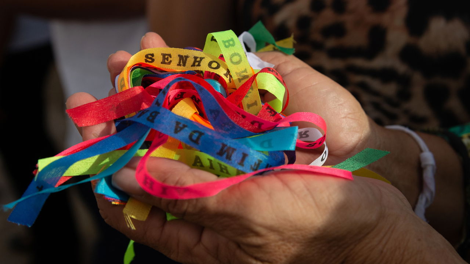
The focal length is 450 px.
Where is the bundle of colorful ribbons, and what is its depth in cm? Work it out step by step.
Pixel: (187, 124)
Opposite edges: (4, 206), (384, 153)
Apparent size = √((384 − 4)² + (206 − 153)²) = 384 px
Real size ≈ 19.0 cm
Distance from the camera = focal length × real size ÷ apparent size = 450 × 19.0 ÷ 384 = 22.3 cm
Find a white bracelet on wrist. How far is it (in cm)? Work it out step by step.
Pixel: (426, 173)
Opposite edges: (414, 131), (426, 220)
Apparent size = √((426 − 414)² + (220 − 131)²) = 90 px
Real size ≈ 5.6 cm
Distance from the camera = focal length × real size ÷ apparent size = 450 × 5.6 ÷ 90 = 28.0 cm
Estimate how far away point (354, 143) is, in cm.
26.6
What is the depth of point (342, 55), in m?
0.331
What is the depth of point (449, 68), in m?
0.304
